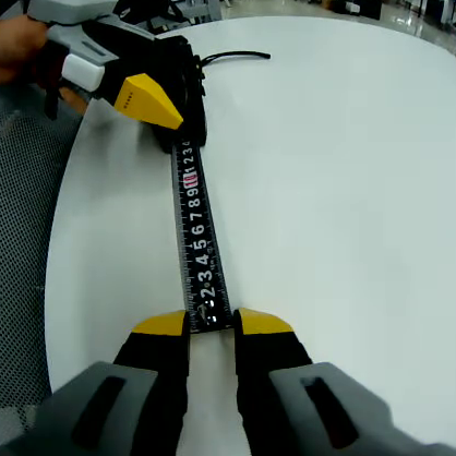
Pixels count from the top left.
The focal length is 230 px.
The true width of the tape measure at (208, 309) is 2.2cm.
